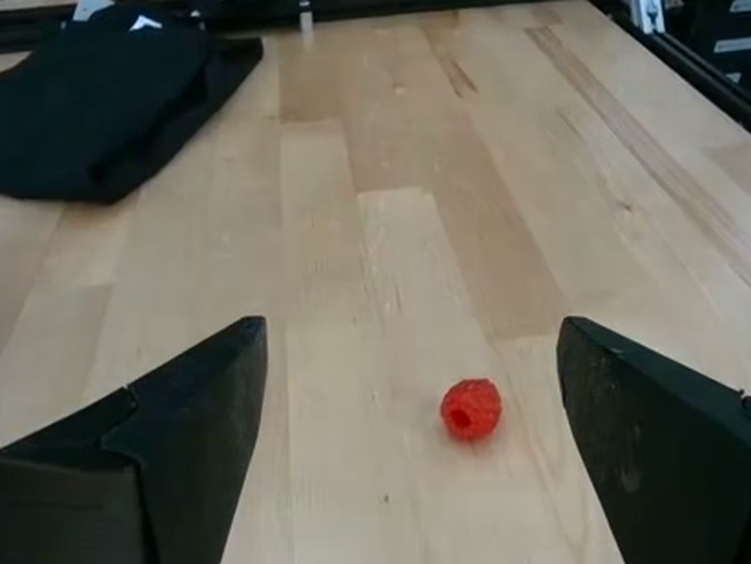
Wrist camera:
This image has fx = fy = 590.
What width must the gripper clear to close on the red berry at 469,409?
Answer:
About 2.5 cm across.
